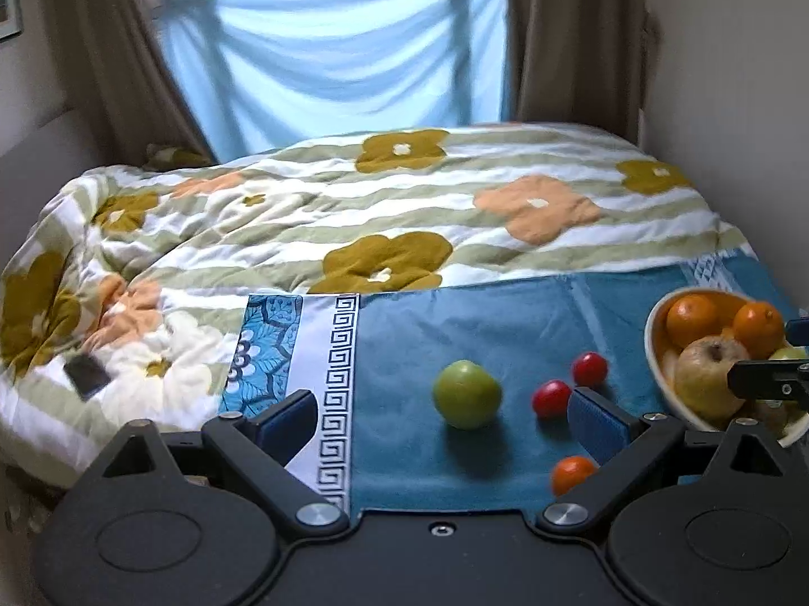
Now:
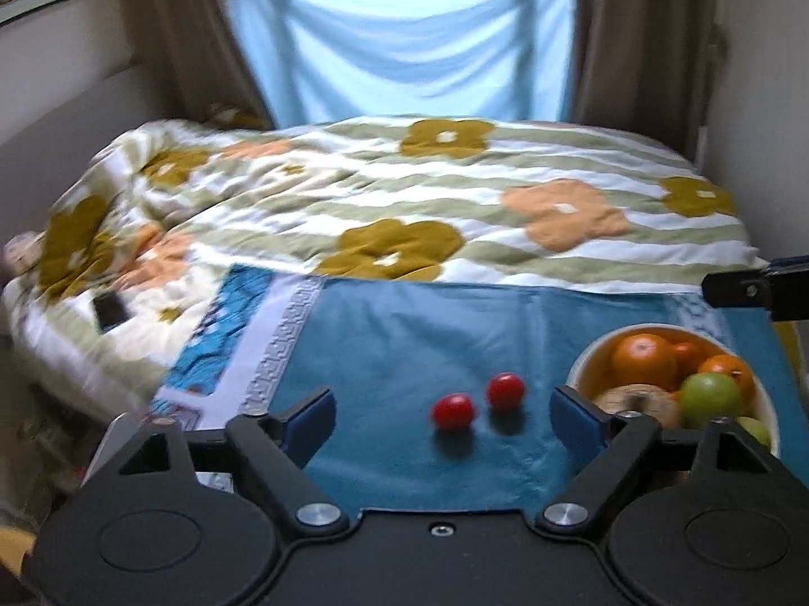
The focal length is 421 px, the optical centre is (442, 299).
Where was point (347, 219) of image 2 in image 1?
[323, 242]
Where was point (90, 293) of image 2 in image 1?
[61, 358]
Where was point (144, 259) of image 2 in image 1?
[112, 314]
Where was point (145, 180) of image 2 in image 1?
[97, 229]
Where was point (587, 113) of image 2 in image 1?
[528, 111]
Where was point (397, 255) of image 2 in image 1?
[388, 270]
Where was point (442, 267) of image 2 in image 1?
[438, 275]
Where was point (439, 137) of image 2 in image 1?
[395, 151]
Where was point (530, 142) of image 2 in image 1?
[485, 145]
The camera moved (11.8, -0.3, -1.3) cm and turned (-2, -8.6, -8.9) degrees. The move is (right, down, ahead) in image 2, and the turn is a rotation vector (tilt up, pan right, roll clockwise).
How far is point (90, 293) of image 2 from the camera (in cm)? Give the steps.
Same point in image 1: (61, 358)
Lens distortion: too large to triangulate
Depth by eye ~ 73.2 cm
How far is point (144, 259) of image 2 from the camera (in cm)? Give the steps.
Same point in image 1: (112, 314)
Lens distortion: too large to triangulate
Depth by eye ~ 83.4 cm
